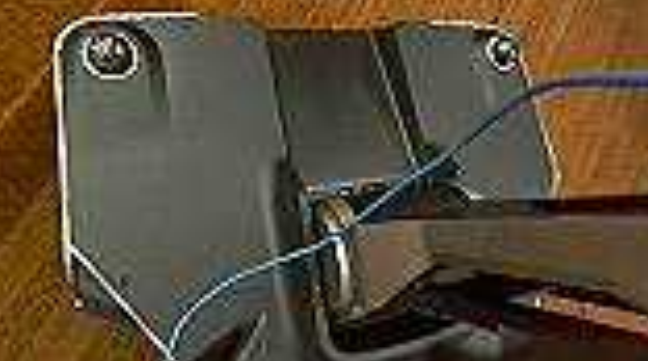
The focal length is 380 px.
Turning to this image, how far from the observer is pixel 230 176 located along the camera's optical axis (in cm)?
41.0

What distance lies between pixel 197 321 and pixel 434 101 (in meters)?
0.405

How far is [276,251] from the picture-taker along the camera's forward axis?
39.8 centimetres

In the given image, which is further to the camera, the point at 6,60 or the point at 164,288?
the point at 6,60

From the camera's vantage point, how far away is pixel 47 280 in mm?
596

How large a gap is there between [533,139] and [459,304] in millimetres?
404

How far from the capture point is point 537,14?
1.038 metres

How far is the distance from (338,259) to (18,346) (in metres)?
0.557

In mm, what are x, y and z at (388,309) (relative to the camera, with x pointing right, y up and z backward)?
(56, -113, -332)

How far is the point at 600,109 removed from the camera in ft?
3.588

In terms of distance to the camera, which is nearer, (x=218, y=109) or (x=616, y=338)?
(x=616, y=338)

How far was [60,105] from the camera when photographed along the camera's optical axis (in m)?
0.366

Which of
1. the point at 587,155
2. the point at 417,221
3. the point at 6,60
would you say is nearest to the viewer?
the point at 417,221

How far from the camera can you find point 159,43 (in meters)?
0.407

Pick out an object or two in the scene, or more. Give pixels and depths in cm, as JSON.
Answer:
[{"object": "wooden floor", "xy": [14, 168], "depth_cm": 58.9}]

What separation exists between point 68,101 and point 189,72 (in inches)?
4.76

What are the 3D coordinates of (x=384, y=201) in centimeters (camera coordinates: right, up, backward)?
(5.7, -2.0, -36.0)

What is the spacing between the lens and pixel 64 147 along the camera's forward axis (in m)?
0.361
